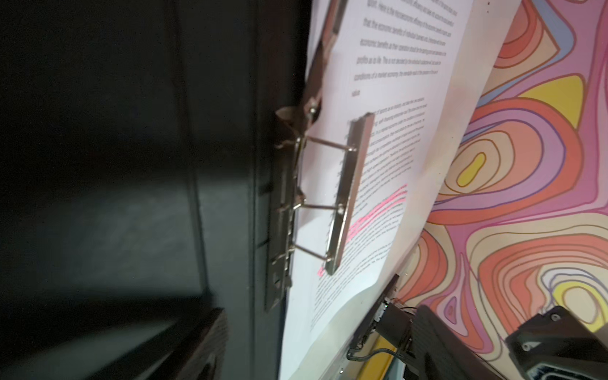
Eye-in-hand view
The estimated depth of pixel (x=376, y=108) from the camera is 0.131 metres.
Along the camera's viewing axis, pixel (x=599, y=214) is 0.462 metres out.
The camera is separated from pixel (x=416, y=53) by 0.144 metres.
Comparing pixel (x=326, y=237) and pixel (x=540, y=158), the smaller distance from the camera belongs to pixel (x=326, y=237).
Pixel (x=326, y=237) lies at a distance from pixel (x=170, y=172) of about 0.102 metres.
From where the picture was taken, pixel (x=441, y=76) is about 0.211 metres away.
